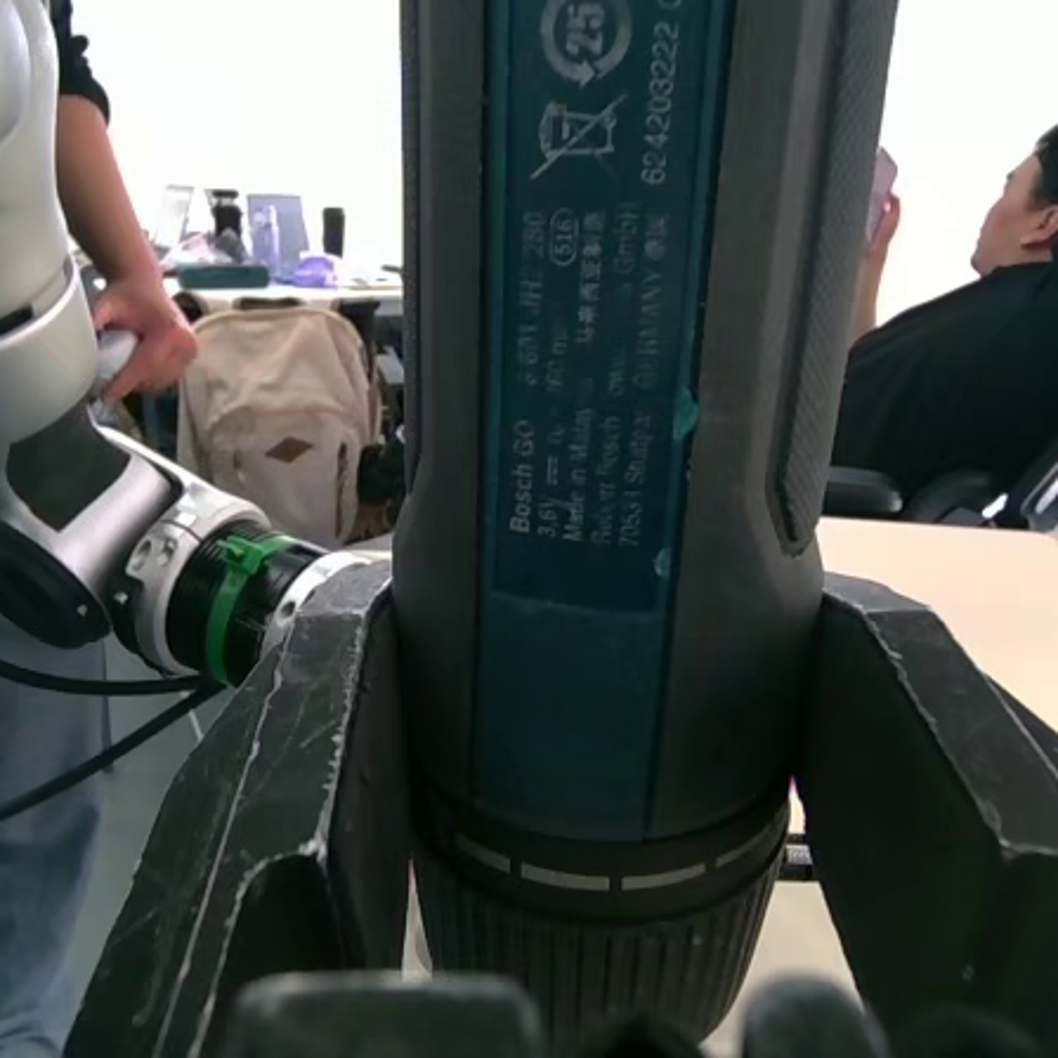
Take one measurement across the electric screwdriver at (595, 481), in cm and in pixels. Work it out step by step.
True size ≈ 3.2 cm
Edges: (412, 479), (823, 484)
Size in pixels = sqrt((823 - 412)^2 + (484 - 479)^2) = 411 px
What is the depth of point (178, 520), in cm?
31.9
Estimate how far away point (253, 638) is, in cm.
29.7
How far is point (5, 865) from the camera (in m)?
0.757
